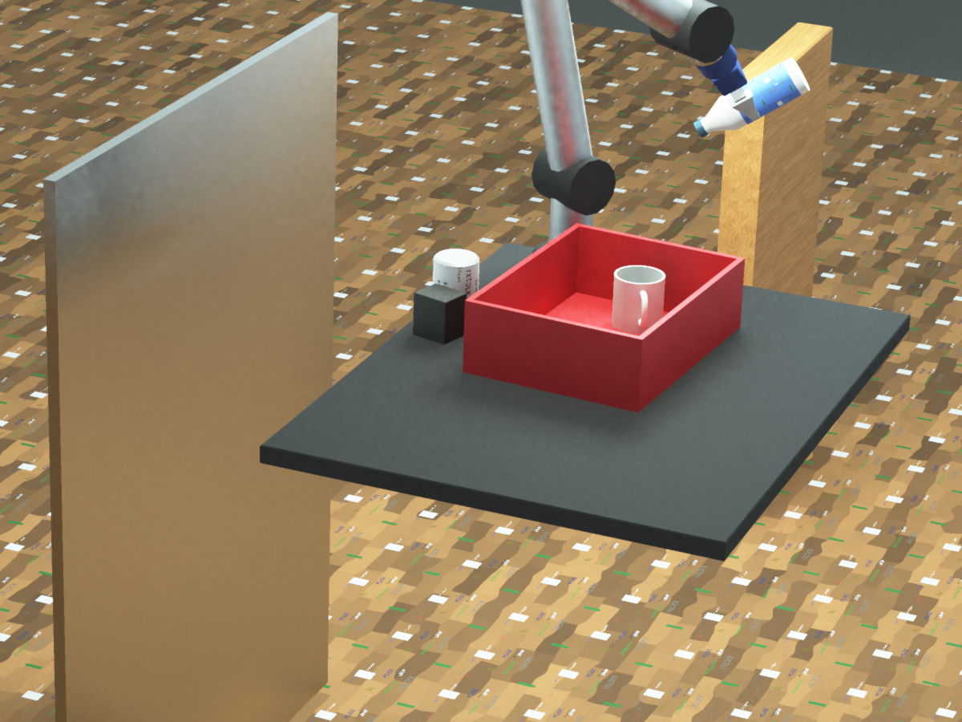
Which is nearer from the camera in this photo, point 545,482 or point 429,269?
point 545,482

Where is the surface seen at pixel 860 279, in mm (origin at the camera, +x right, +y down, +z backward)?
(958, -205, -7928)

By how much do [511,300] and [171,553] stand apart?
0.722 meters

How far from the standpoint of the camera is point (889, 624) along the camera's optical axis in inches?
244.07

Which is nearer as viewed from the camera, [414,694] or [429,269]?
[414,694]

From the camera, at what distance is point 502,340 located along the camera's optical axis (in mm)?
4832

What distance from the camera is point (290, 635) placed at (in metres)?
5.702

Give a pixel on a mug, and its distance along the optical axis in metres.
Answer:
(637, 298), 5.021 metres

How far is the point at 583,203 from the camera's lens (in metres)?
5.197

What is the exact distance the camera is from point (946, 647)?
6117 millimetres

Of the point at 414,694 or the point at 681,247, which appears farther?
the point at 414,694

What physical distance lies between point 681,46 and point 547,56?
23.4 cm

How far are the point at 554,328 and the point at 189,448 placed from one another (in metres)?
0.729

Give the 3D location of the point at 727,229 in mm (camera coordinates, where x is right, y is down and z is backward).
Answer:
(497, -264, -6331)

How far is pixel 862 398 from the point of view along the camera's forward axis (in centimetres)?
723.2

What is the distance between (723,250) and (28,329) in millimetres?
1916

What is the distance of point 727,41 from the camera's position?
5.181m

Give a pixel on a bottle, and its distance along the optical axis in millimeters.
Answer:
[764,98], 5379 millimeters

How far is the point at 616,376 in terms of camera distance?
476.0cm
